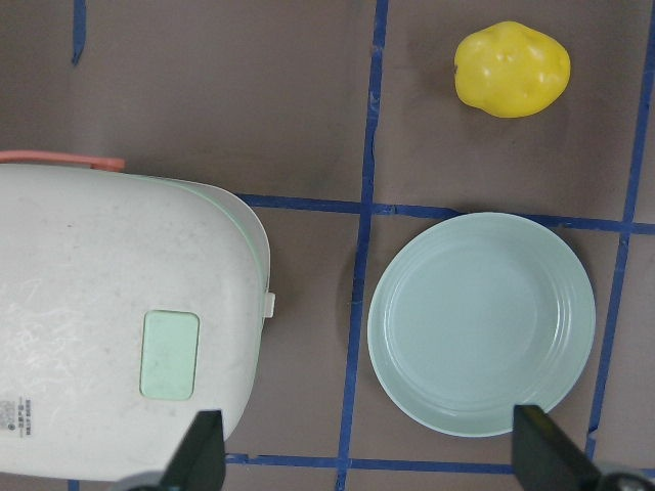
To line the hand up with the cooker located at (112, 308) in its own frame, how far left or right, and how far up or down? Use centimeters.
left 11.7 and up 2.2
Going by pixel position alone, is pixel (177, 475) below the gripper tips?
yes
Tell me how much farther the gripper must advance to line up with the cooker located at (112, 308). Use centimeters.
7.1
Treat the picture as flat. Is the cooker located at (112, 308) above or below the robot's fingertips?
above
